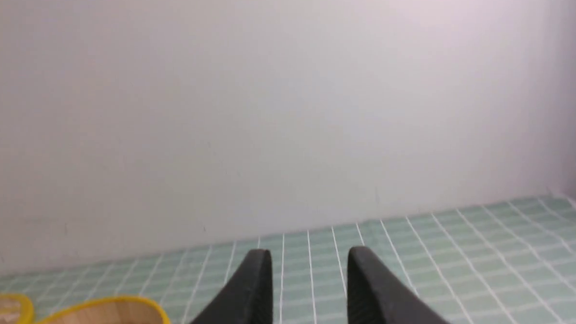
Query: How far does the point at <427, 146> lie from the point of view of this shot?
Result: 802 mm
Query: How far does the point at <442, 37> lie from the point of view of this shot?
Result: 742 mm
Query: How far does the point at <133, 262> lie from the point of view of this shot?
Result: 860 mm
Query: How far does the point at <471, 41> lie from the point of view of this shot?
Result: 743 mm
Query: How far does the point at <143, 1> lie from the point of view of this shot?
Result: 730 mm
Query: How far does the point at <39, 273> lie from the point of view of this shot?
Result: 885 mm
